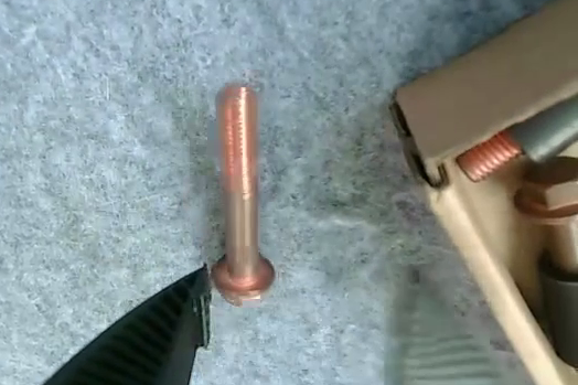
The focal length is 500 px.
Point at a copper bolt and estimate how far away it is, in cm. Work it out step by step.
Position in the image: (238, 182)
Edge pixels: (243, 86), (243, 300)
Size in the image = 300 - 86 = 214 px
Real size ≈ 6.5 cm
Distance = focal length * real size / size in the image = 500 * 6.5 / 214 = 15.2 cm
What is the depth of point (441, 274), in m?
0.158
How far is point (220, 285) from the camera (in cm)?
15.8
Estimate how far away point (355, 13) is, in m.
0.128
